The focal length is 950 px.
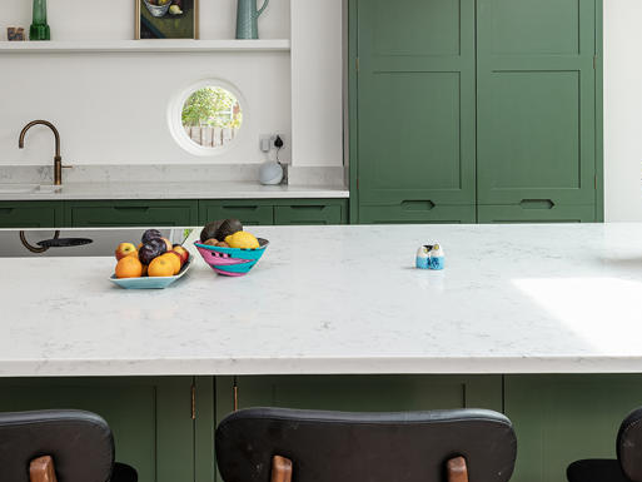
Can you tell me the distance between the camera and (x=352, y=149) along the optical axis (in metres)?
4.98

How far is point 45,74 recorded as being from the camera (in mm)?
5440

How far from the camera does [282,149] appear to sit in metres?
5.58

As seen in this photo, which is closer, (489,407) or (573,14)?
(489,407)

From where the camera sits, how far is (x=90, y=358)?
1.61 meters

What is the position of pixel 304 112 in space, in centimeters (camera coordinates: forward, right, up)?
(543, -10, 74)

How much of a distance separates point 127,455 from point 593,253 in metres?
1.59

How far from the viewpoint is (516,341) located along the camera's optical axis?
5.84 feet

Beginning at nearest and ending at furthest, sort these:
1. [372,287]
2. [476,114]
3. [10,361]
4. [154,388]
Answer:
[10,361] → [154,388] → [372,287] → [476,114]

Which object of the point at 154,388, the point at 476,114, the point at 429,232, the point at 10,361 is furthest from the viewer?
the point at 476,114

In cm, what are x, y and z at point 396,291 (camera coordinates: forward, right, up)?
(227, 17, -12)

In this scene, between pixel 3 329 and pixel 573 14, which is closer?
pixel 3 329

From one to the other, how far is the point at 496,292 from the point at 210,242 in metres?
0.73

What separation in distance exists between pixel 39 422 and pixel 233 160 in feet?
14.1

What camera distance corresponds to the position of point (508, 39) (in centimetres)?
506

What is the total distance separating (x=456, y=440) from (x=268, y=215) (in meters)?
3.55

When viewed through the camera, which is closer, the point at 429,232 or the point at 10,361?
the point at 10,361

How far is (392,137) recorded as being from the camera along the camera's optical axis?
5.03m

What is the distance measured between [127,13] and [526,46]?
7.38 feet

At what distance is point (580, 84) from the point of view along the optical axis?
5.10 metres

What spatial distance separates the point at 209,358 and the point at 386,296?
673mm

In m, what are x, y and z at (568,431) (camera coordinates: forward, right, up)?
(2.04, 0.51, -0.39)

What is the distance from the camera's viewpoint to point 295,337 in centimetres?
177
